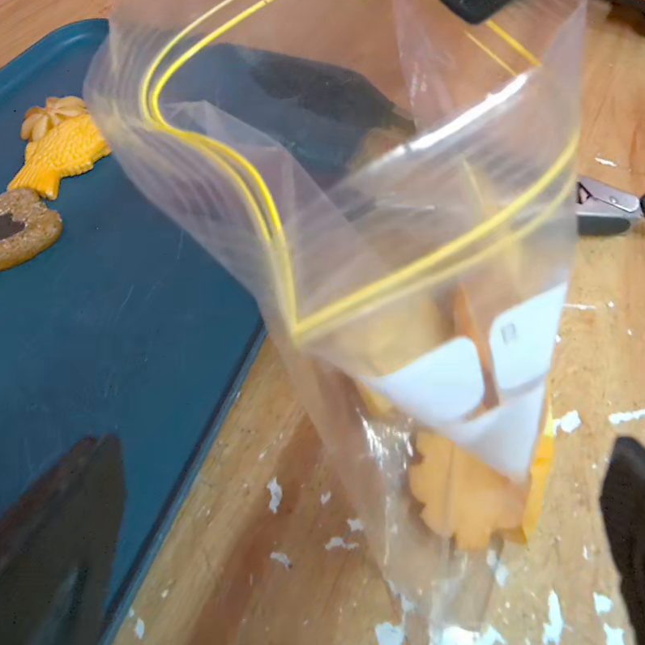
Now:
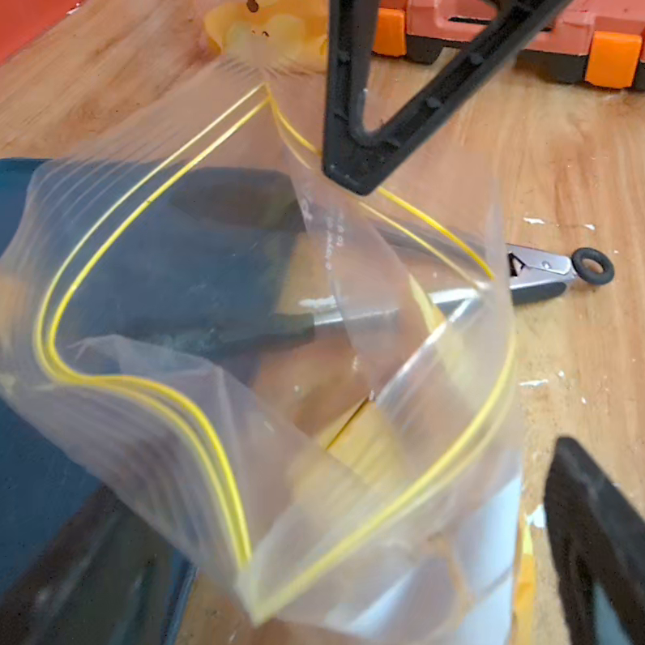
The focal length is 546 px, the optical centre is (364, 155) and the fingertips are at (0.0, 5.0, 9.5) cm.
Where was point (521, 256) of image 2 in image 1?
[588, 186]
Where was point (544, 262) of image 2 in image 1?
[612, 197]
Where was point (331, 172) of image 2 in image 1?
out of view
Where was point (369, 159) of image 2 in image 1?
out of view
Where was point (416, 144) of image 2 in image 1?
out of view
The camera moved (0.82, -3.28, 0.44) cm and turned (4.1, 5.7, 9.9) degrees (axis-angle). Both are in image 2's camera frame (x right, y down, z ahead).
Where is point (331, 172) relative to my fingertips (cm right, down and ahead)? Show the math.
In image 1: out of view, so can't triangulate
Depth: about 15.2 cm
Right of the camera = (x - centre x) * depth / focal length = (331 - 364) * 15.2 / 546 = -0.9 cm
Down from the camera = (y - centre y) * depth / focal length = (172 - 155) * 15.2 / 546 = 0.5 cm
Offset = (right, down, depth) - fingertips = (-0.9, 0.5, 15.2) - (0.0, 5.0, 9.5) = (-0.9, -4.5, 5.7) cm
Between the fingers? no
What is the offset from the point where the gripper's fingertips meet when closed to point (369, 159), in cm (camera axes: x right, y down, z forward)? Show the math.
In image 1: out of view, so can't triangulate
Depth: about 15.0 cm
Right of the camera = (x - centre x) * depth / focal length = (369 - 364) * 15.0 / 546 = 0.1 cm
Down from the camera = (y - centre y) * depth / focal length = (159 - 155) * 15.0 / 546 = 0.1 cm
Offset = (right, down, depth) - fingertips = (0.1, 0.1, 15.0) - (0.0, 5.0, 9.5) = (0.1, -4.9, 5.5) cm
Between the fingers? no
